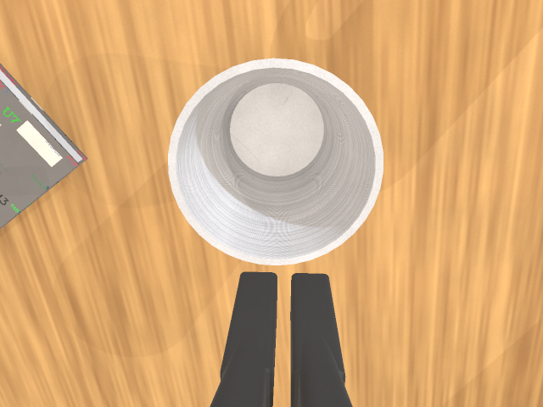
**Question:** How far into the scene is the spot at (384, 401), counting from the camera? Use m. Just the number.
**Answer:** 0.295

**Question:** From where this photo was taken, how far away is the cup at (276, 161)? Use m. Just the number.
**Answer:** 0.225

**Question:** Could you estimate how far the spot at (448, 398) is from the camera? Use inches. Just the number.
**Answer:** 11.5

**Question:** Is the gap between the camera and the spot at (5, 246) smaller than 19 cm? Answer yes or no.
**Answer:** no

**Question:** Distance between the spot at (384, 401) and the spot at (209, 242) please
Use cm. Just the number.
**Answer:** 21.1

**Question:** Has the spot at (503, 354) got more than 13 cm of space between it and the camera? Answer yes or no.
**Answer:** yes

